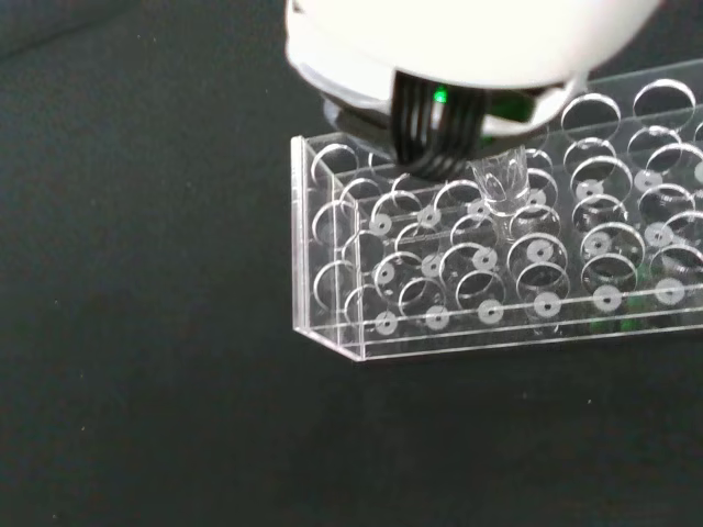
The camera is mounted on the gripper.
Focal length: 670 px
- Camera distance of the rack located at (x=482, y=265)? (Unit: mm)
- 300 millimeters.
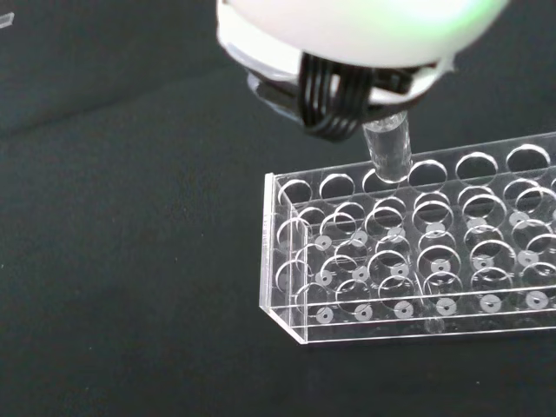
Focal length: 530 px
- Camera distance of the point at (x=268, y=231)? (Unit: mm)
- 286 millimeters.
